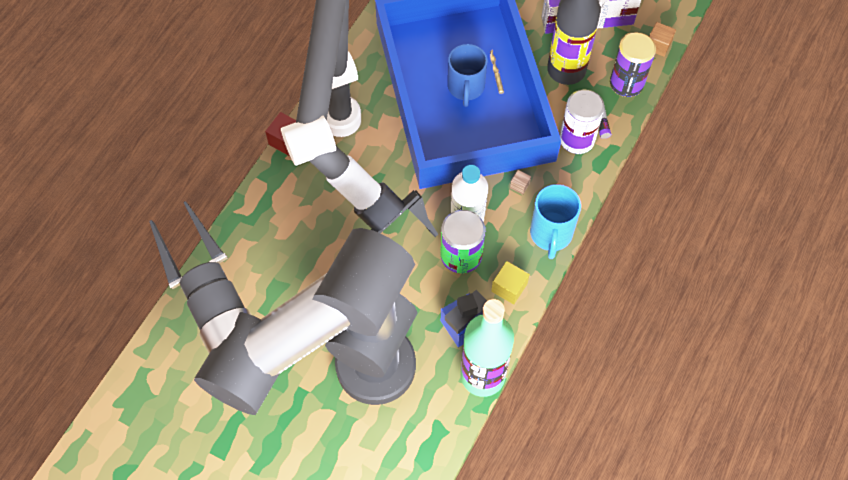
(1) The spot at pixel [201, 283] or the block at [662, 38]: which one is farther away from the camera? Answer in a sentence.
Solution: Measured from the camera, the farther of the spot at pixel [201, 283] and the block at [662, 38] is the block at [662, 38].
(2) The can at [581, 121] or the spot at pixel [631, 372]: which one is farther away from the camera? Answer in a sentence.
Solution: Measured from the camera, the farther of the can at [581, 121] and the spot at pixel [631, 372] is the spot at pixel [631, 372].
(3) The bottle at [469, 191]: more than 0.91 meters from the lens or not? Write 1 for yes and 0 for no.
Solution: 1
(4) Quick one: depth of the spot at pixel [515, 15]? [m] Answer in a sentence.
Solution: The distance from the camera to the spot at pixel [515, 15] comes out to 2.03 meters.
(5) In this picture, how far from the camera is the spot at pixel [481, 236]? [m] Answer in a sentence.
Solution: The range from the camera to the spot at pixel [481, 236] is 1.79 meters.
(6) Which is the more distant of the spot at pixel [295, 76] and the spot at pixel [339, 377]? Answer in a sentence.
Solution: Of the two, the spot at pixel [295, 76] and the spot at pixel [339, 377], the farther is the spot at pixel [295, 76].
(7) What's the camera depth reading for the spot at pixel [489, 83]? [m] Answer in a sentence.
Solution: In camera coordinates, the spot at pixel [489, 83] has a depth of 2.05 meters.
